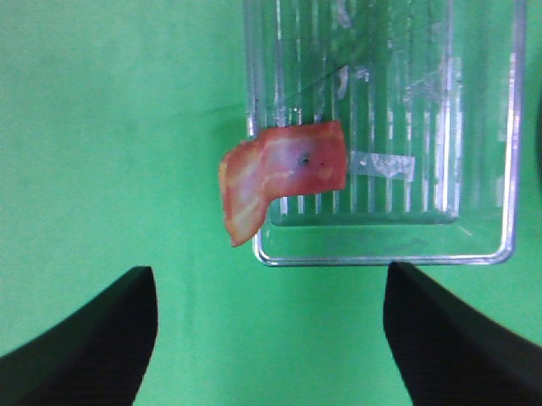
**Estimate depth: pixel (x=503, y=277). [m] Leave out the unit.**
0.270

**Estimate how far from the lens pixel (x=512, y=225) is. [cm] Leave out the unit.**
21.2

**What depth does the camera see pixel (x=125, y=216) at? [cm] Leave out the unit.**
26.4

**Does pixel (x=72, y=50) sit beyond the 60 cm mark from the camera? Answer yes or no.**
No

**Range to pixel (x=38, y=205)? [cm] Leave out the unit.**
26.4

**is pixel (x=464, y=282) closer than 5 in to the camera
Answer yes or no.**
No

